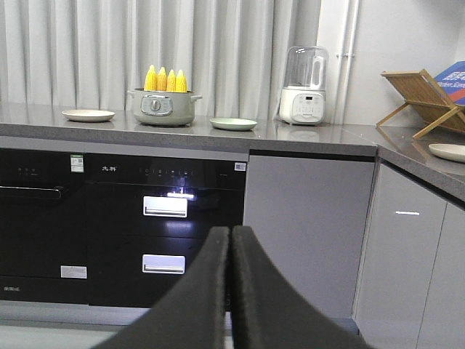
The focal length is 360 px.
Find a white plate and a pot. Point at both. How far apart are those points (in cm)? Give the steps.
White plate: pixel (233, 123), depth: about 141.7 cm
Pot: pixel (162, 108), depth: about 136.2 cm
Offset across the image: about 27.1 cm
Depth offset = 141.7 - 136.2 = 5.5 cm
Total distance = sqrt(offset across the image^2 + depth offset^2) = sqrt(27.1^2 + 5.5^2) = 27.7 cm
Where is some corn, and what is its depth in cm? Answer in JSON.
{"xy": [150, 78], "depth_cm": 148.4}
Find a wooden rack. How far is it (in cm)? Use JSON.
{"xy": [420, 91], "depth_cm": 155.8}
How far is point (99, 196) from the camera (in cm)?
135.2
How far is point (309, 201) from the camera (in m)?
1.356
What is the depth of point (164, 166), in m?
1.325
